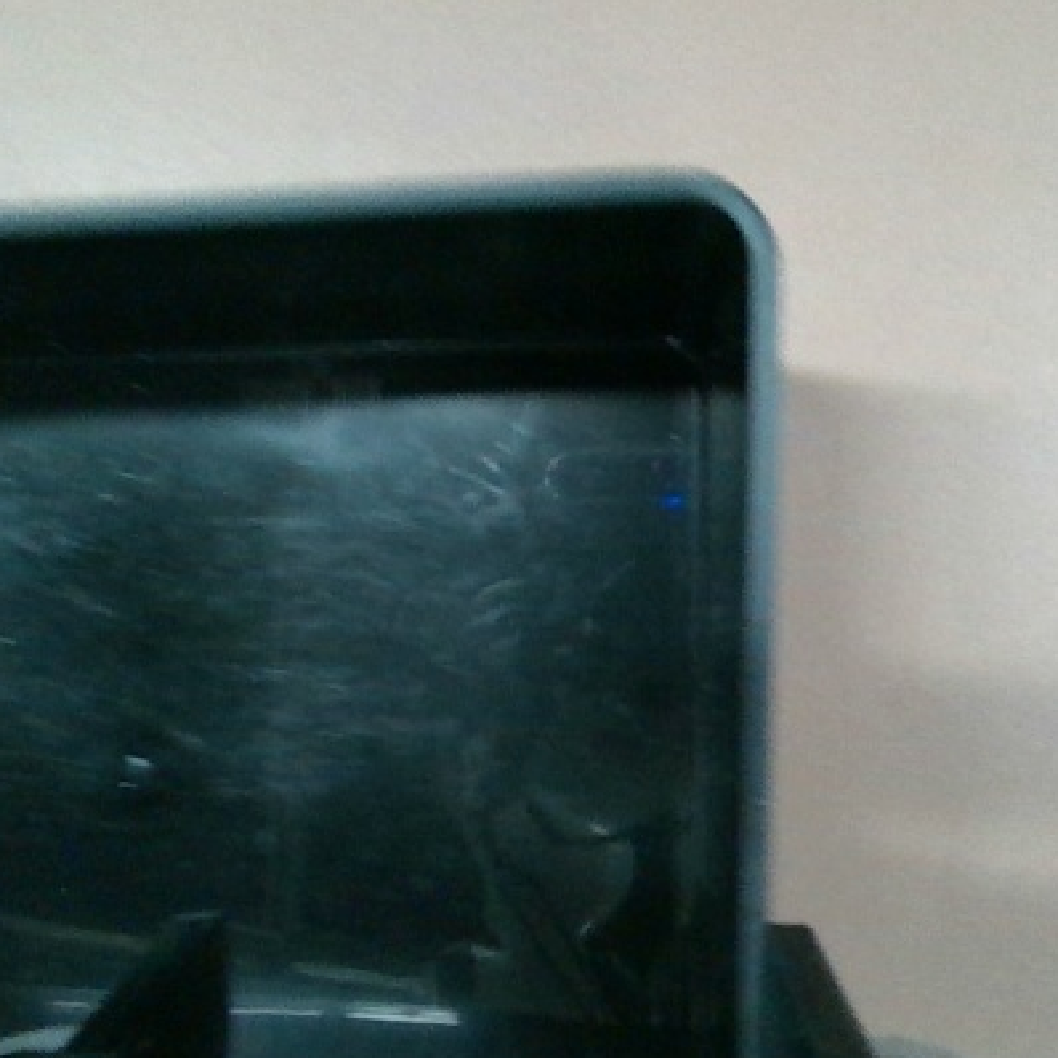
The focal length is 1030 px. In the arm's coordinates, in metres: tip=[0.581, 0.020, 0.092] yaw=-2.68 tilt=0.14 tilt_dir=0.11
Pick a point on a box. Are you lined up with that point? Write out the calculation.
Box: pixel (750, 610)
Spot straight below the gripper: (573, 795)
Gap right in the picture ≈ 0.041 m
Gap up in the picture ≈ 0.051 m
Picture right, in the arm's axes = (cos(yaw), sin(yaw)) = (cos(-2.68), sin(-2.68)) = (-0.895, -0.445)
Picture up, in the arm's axes = (-sin(yaw), cos(yaw)) = (0.445, -0.895)
Move = gap right · picture right + gap up · picture up = 0.041 · (-0.895, -0.445) + 0.051 · (0.445, -0.895) = (-0.014, -0.064) m
New position = tip + move = (0.581, 0.020) + (-0.014, -0.064) = (0.567, -0.044) m
Length of the move = √((-0.014)² + (-0.064)²) = 0.066 m
Lined up (within 0.02 m)? 0.066 ≥ 0.02, so no
